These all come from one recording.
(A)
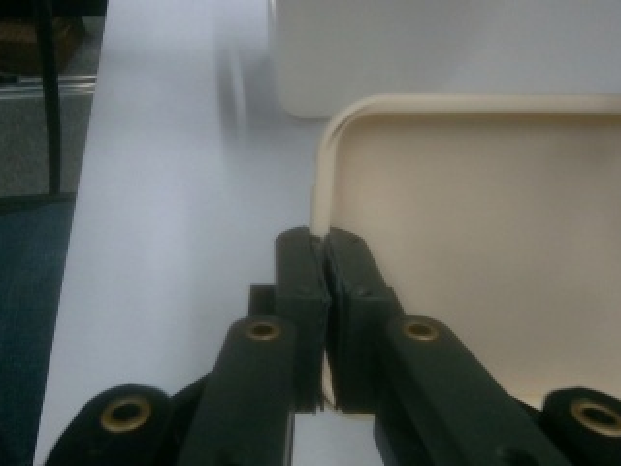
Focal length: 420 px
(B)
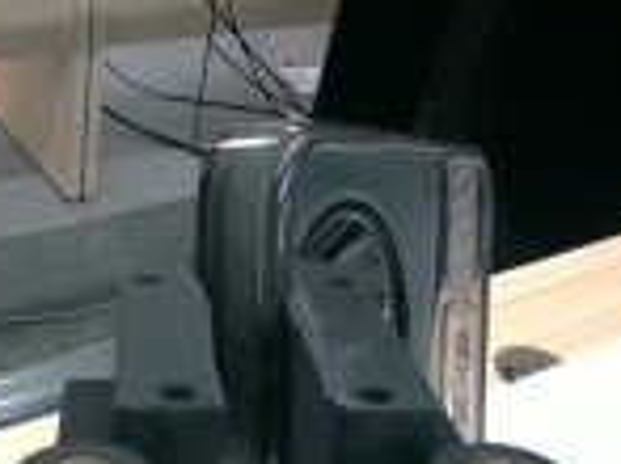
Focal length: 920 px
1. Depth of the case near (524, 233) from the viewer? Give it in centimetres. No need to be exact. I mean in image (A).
15 cm.
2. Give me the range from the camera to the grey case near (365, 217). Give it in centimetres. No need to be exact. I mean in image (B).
13 cm.
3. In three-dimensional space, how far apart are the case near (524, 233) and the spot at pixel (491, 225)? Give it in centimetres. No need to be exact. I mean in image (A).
1 cm.
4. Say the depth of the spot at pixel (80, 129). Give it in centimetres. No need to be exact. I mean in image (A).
105 cm.
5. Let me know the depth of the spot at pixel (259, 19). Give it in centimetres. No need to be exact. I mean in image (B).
184 cm.
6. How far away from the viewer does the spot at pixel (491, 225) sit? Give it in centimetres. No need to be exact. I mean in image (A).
14 cm.
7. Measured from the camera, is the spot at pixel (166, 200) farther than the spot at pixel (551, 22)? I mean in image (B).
Yes.
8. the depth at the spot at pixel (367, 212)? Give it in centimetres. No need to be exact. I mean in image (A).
14 cm.
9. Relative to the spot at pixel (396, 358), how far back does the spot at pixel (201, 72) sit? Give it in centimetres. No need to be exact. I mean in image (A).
22 cm.
